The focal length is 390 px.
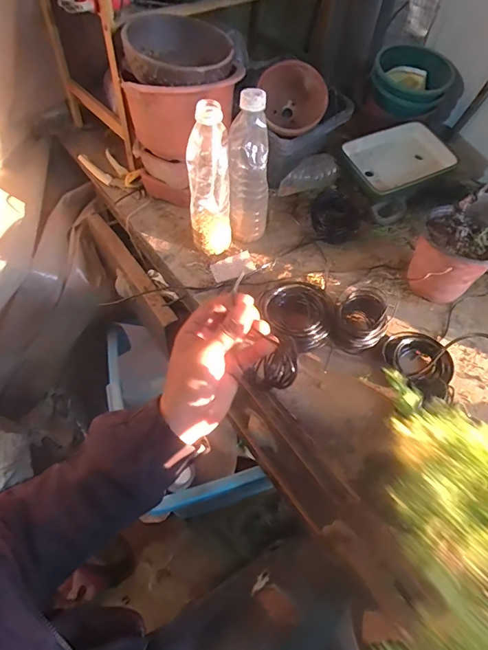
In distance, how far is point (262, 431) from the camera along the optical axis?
1.827 feet

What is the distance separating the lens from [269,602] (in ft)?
1.674

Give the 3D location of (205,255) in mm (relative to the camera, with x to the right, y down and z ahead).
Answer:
(-58, -106, 598)

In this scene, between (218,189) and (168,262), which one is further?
(168,262)

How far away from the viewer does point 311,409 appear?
47.0 centimetres

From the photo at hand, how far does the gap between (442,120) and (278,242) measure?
1.445 ft

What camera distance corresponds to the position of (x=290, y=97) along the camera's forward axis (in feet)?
2.043

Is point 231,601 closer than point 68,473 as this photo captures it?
No

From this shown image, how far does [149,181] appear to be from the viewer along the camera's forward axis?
2.153 ft

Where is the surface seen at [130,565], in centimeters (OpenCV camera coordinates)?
(-24.7, 52.6, 85.9)

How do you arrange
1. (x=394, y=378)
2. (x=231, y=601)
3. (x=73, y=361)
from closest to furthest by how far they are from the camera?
1. (x=394, y=378)
2. (x=231, y=601)
3. (x=73, y=361)

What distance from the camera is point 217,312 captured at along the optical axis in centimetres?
38.0

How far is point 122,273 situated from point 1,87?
0.324m

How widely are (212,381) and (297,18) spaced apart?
36.07 inches

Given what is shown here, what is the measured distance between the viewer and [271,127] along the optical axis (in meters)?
0.583

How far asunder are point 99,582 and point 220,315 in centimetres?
75.9

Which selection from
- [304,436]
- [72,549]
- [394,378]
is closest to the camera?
[394,378]

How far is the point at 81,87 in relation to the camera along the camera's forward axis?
72.9cm

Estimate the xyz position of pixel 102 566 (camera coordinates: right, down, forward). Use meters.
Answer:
(-0.301, 0.515, 0.839)

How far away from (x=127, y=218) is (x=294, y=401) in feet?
1.317

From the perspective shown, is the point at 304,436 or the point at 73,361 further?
the point at 73,361

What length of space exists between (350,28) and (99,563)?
127.7 cm

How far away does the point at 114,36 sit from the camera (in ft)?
1.755
